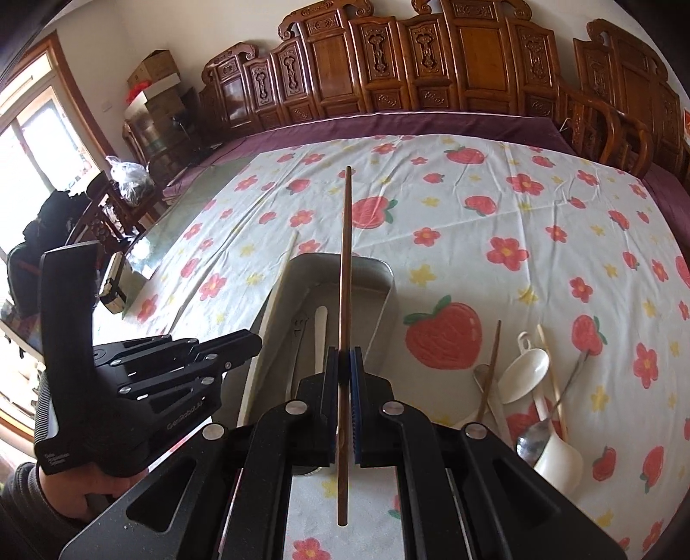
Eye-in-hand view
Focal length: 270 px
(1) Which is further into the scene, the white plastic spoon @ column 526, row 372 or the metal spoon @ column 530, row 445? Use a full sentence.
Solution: Comparing the white plastic spoon @ column 526, row 372 with the metal spoon @ column 530, row 445, the object at greater depth is the white plastic spoon.
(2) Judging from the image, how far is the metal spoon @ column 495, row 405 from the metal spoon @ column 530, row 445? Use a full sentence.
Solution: The vector from the metal spoon @ column 495, row 405 to the metal spoon @ column 530, row 445 has a length of 5.3 cm.
